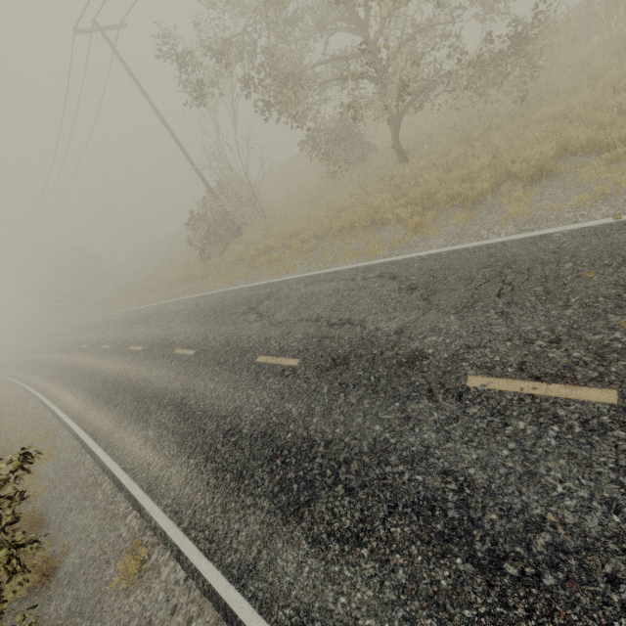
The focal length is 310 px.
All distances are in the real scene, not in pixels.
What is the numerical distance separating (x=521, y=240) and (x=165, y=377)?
33.7 feet

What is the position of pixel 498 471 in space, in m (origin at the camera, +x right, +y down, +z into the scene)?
(2.02, 1.73, 3.41)

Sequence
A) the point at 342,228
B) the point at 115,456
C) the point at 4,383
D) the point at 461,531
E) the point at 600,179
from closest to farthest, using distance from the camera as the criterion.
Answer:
the point at 461,531
the point at 600,179
the point at 115,456
the point at 342,228
the point at 4,383

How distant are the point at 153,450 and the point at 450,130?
15.2 m

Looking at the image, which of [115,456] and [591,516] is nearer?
[591,516]

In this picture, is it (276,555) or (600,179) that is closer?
(276,555)

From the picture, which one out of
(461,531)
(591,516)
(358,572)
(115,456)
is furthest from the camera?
(115,456)

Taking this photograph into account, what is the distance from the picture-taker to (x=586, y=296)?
4.38 meters

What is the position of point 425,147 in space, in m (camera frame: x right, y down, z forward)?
(4.63, -6.80, 12.84)

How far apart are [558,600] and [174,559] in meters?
5.22

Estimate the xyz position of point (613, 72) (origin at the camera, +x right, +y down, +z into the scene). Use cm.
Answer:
(863, -689, 898)

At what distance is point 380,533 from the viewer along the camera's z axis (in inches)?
142

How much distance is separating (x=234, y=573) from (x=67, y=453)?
948 centimetres

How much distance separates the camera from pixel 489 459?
3543mm

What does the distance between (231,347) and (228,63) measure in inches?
396

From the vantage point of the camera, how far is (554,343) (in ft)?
13.5

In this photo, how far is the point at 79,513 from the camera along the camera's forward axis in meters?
7.57

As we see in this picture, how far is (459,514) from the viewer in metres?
3.33

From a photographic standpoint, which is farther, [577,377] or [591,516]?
[577,377]

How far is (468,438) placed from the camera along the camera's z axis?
3824 mm

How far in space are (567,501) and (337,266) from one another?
779 cm

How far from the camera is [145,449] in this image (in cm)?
770
